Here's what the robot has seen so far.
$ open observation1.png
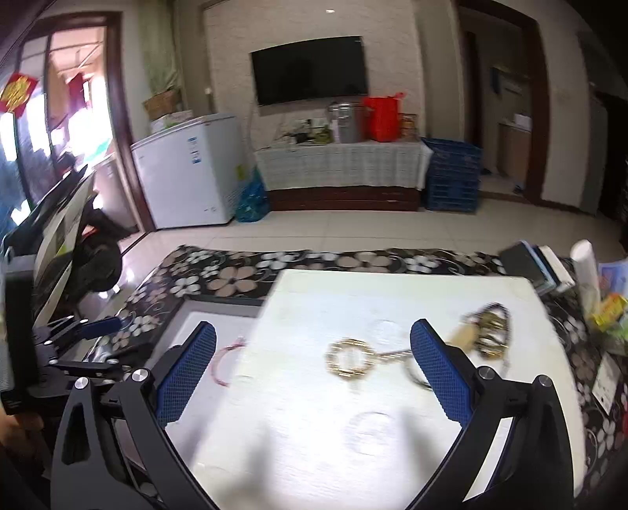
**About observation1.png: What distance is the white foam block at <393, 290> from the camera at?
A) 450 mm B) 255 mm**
B)

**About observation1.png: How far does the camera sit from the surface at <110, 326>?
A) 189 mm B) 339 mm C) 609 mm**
A)

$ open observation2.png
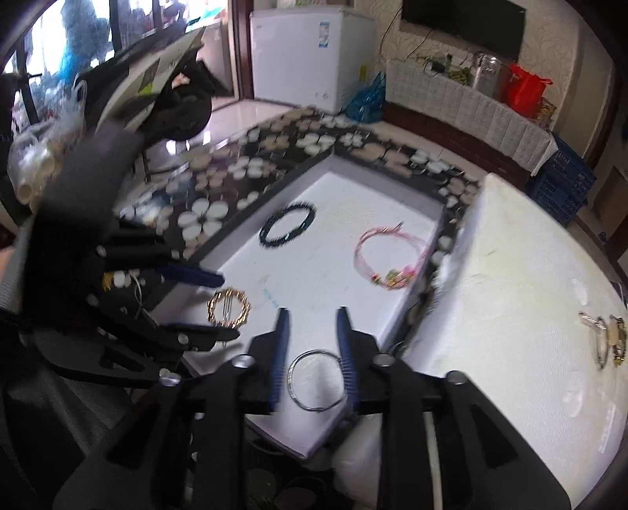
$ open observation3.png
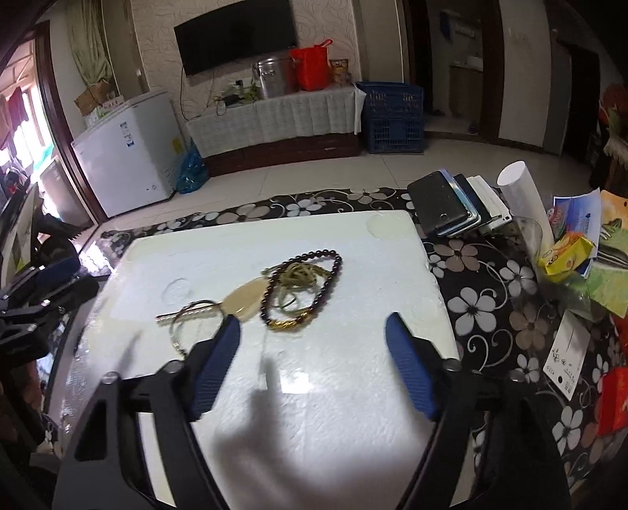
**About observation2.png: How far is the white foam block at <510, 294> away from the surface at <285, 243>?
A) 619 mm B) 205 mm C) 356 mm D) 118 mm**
B)

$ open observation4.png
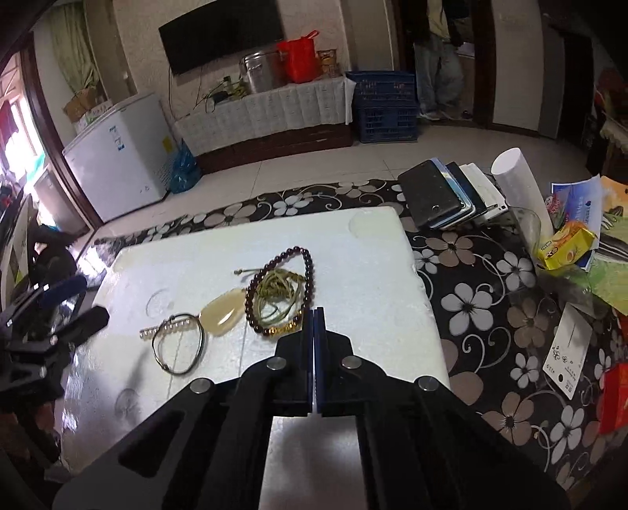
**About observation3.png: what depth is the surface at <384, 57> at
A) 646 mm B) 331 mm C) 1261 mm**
C)

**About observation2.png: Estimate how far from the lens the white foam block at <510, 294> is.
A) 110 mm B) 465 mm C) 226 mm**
A)

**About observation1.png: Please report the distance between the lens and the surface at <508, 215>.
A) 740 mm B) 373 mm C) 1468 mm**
C)

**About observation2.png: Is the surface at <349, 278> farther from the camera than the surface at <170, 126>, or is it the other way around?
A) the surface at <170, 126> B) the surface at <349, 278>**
A)

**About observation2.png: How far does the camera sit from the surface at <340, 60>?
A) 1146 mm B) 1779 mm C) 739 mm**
A)

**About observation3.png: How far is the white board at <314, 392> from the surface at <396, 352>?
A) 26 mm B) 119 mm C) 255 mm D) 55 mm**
D)

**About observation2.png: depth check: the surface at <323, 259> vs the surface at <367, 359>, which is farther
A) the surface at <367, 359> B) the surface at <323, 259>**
B)

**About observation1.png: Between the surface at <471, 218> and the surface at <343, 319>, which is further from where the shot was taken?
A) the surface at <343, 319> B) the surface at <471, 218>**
B)

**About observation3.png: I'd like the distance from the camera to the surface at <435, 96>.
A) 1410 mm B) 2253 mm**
B)

